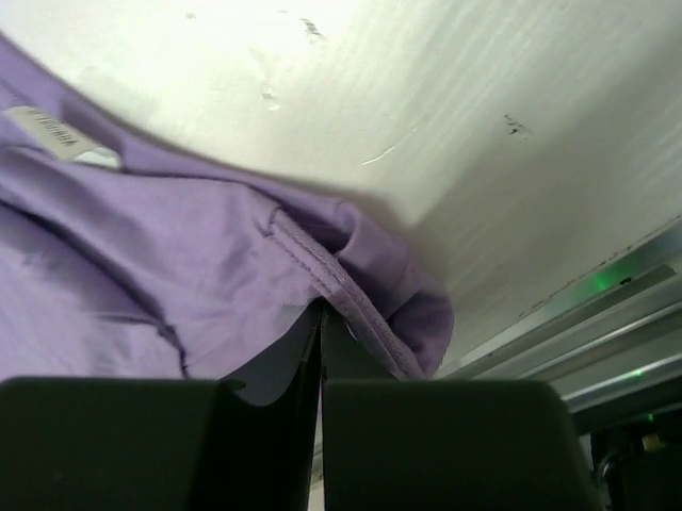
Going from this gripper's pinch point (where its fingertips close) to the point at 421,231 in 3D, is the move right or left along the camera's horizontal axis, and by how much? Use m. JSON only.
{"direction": "right", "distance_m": 0.031}

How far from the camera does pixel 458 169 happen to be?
0.114m

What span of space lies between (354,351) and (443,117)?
63 millimetres

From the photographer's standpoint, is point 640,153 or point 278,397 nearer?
point 278,397

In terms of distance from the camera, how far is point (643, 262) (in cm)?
12.9

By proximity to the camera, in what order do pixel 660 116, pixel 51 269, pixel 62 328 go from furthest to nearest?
pixel 62 328 → pixel 51 269 → pixel 660 116

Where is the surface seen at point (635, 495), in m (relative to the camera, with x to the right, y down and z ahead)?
(0.098, 0.078, 0.137)

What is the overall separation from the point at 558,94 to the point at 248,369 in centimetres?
9.3

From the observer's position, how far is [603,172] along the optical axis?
0.104m

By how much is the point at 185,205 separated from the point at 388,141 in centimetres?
7.4

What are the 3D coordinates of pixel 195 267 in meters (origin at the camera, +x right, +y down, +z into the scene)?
(-0.056, 0.002, 0.159)

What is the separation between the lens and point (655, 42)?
85mm

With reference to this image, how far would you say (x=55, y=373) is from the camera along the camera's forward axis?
0.274 meters

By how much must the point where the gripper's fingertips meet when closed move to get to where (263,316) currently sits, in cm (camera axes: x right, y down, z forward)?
(-2.4, 0.5, 1.4)

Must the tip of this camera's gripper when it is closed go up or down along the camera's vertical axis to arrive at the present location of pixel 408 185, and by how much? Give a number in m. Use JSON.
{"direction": "up", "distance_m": 0.039}

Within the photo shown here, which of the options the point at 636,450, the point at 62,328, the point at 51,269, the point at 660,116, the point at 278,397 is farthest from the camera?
the point at 62,328

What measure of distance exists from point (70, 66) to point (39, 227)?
7.0cm

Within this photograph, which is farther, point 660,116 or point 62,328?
point 62,328

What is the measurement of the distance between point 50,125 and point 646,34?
0.159m

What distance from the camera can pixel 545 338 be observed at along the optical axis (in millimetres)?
163

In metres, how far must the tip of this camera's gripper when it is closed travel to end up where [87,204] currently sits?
0.096

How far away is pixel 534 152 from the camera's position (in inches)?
4.16

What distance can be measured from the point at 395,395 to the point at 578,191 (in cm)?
10.0

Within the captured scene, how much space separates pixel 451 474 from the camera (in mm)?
29

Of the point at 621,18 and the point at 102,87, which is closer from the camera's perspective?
the point at 621,18

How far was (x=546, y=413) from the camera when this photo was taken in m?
0.032

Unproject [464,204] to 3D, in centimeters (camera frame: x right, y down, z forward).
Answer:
(3.6, -1.7, 12.1)
